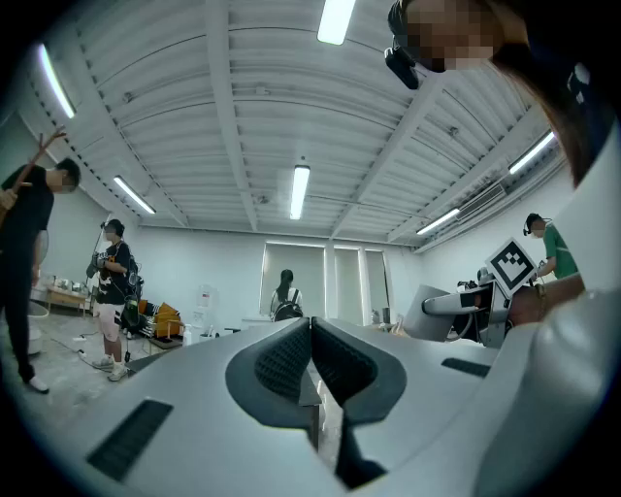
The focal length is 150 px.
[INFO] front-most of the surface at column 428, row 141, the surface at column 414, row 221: the surface at column 428, row 141
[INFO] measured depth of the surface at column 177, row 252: 3.35 meters
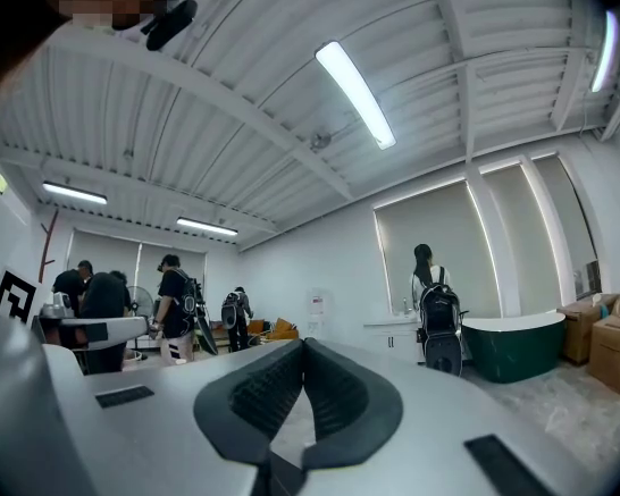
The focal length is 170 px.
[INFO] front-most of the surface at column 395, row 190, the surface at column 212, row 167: the surface at column 212, row 167
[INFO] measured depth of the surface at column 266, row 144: 2.08 meters
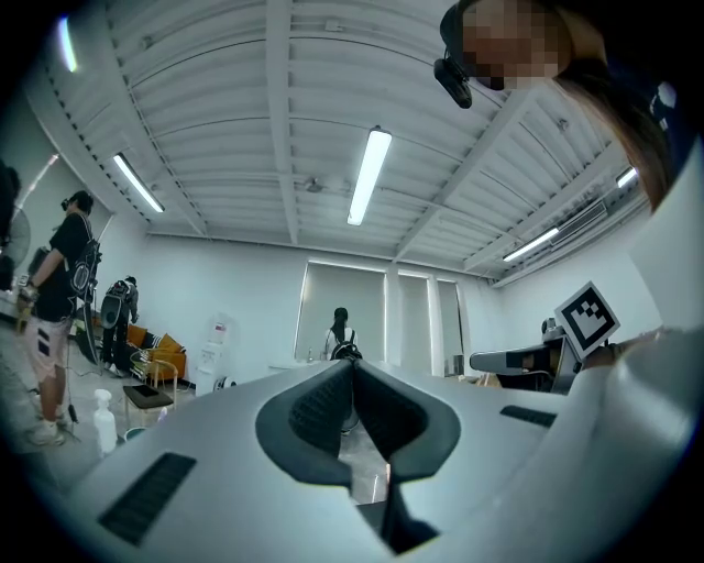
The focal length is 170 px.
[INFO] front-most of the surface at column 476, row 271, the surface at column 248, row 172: the surface at column 248, row 172
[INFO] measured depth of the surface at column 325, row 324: 3.06 meters
